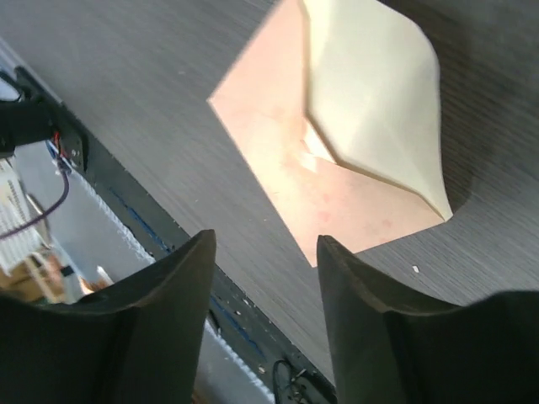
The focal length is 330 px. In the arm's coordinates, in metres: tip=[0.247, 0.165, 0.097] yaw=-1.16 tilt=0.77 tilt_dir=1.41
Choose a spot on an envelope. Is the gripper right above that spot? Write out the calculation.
Envelope: pixel (343, 160)
Where the gripper would land: (354, 180)
Offset right in the picture ≈ -0.009 m
Offset up in the picture ≈ 0.012 m
Picture right, in the arm's axes = (cos(yaw), sin(yaw)) = (cos(-1.16), sin(-1.16)) = (0.399, -0.917)
Picture up, in the arm's axes = (-sin(yaw), cos(yaw)) = (0.917, 0.399)
Move = offset right × picture right + offset up × picture up = -0.009 × (0.399, -0.917) + 0.012 × (0.917, 0.399) = (0.007, 0.013) m
Goal = tip + move = (0.247, 0.165) + (0.007, 0.013) = (0.254, 0.178) m
Length of the move = √(0.007² + 0.013²) = 0.015 m
Lined up (within 0.02 m)? 0.015 < 0.02, so yes
